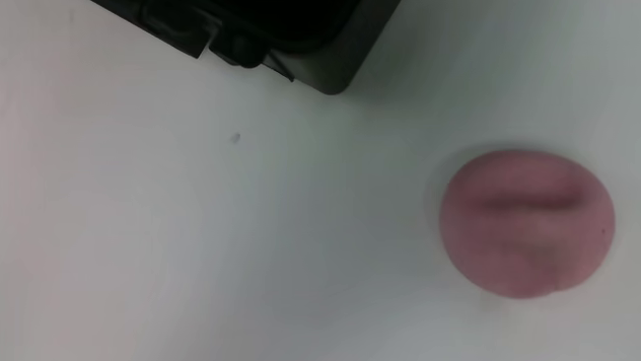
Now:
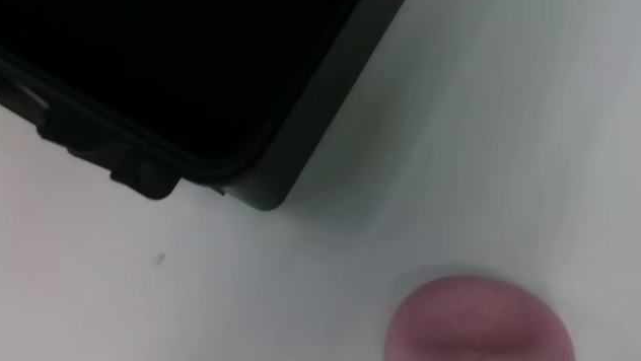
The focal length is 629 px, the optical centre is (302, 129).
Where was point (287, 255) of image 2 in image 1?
[350, 134]
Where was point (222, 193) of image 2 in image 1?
[291, 78]
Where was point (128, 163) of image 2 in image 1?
[222, 38]
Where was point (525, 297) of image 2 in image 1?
[571, 163]
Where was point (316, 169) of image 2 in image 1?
[376, 57]
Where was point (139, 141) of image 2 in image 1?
[231, 17]
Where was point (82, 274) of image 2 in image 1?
[166, 154]
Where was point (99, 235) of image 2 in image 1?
[179, 120]
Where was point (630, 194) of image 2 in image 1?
out of view
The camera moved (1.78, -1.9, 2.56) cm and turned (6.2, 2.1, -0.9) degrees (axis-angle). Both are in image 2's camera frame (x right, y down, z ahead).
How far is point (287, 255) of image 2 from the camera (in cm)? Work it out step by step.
Match in image 1: (350, 134)
Lens distortion: small
Without the rotation = (350, 134) rotated by (-6.2, -2.1, 0.9) degrees = (326, 203)
Shift in y = 203 - 255 = -52 px
Pixels from centre = 203 - 129 = 74 px
Depth = (focal length × move down - pixels from centre × move ahead) / shift = (629 × (-1.9) - 74 × 2.56) / (-52) = (-1195.1 - 189.44) / (-52) = -1384.54 / (-52) = 26.6 cm
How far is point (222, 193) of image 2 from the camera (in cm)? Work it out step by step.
Match in image 1: (291, 78)
Lens distortion: small
Without the rotation = (291, 78) rotated by (-6.2, -2.1, 0.9) degrees = (268, 146)
Shift in y = 146 - 193 = -47 px
Pixels from centre = 146 - 129 = 17 px
Depth = (focal length × move down - pixels from centre × move ahead) / shift = (629 × (-1.9) - 17 × 2.56) / (-47) = (-1195.1 - 43.52) / (-47) = -1238.62 / (-47) = 26.4 cm
